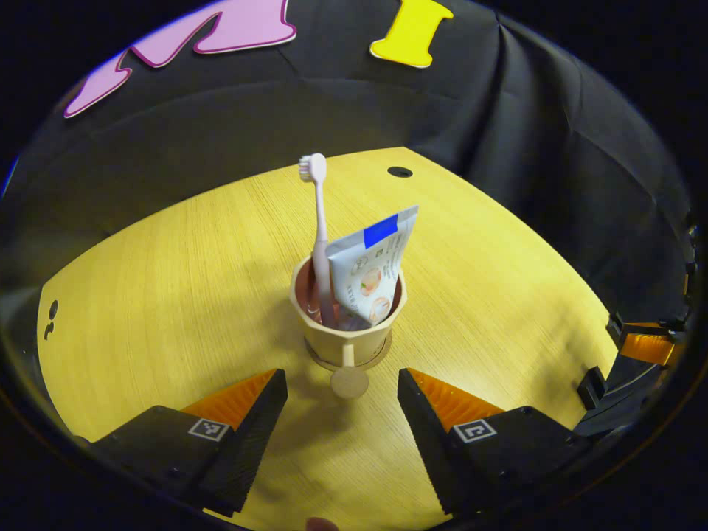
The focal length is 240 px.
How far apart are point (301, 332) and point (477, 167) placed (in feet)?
2.473

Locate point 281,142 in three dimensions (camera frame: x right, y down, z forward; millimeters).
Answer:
(-129, -256, 364)

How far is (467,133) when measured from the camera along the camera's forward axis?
544mm

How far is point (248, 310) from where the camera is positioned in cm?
24.5

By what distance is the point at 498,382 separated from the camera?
0.668 feet

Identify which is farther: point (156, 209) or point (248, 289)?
point (156, 209)

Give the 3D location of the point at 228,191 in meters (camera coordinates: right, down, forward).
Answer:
(-0.232, -0.160, 0.380)

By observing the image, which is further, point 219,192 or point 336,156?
point 336,156

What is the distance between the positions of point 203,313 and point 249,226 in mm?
162

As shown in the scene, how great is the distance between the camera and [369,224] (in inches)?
13.52

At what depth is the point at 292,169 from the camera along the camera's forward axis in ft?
1.399

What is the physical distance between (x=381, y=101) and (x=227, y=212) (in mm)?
386

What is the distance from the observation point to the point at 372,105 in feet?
1.217

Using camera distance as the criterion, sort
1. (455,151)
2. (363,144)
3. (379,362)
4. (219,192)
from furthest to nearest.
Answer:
(455,151)
(363,144)
(219,192)
(379,362)

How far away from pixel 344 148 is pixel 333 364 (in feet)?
1.529

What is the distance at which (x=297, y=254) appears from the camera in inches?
11.72

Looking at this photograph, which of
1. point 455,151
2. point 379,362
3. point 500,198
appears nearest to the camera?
point 379,362

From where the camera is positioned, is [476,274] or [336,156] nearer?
[476,274]

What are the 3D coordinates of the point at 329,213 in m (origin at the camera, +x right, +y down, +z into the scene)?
(-0.037, -0.091, 0.354)

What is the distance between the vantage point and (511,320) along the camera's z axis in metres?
0.257

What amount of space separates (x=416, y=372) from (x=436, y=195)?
380 millimetres

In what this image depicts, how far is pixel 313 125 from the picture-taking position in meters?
0.362

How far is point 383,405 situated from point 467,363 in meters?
0.105
